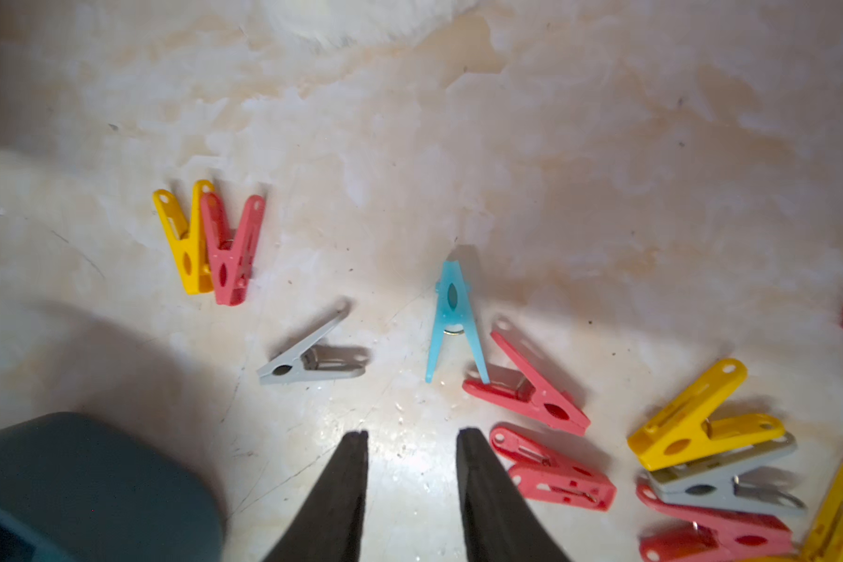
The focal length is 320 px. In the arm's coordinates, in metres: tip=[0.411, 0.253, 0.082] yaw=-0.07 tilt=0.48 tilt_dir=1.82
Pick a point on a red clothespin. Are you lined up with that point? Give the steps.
Red clothespin: at (555, 476)
Going straight down, the gripper lands at: (439, 383)
Offset right in the picture ≈ 0.050 m
Offset up in the picture ≈ -0.028 m
Picture right, in the arm's axes = (cos(yaw), sin(yaw)) = (cos(-0.07), sin(-0.07)) = (0.998, -0.070)
Picture up, in the arm's axes = (-sin(yaw), cos(yaw)) = (0.070, 0.998)
Move = offset right × picture right + offset up × picture up = 0.050 × (0.998, -0.070) + (-0.028) × (0.070, 0.998) = (0.048, -0.031) m
New position = tip + move = (0.411, 0.253) + (0.048, -0.031) = (0.459, 0.222) m
Length of the move = √(0.048² + (-0.031)²) = 0.057 m
Lined up (within 0.02 m)? 0.057 ≥ 0.02, so no
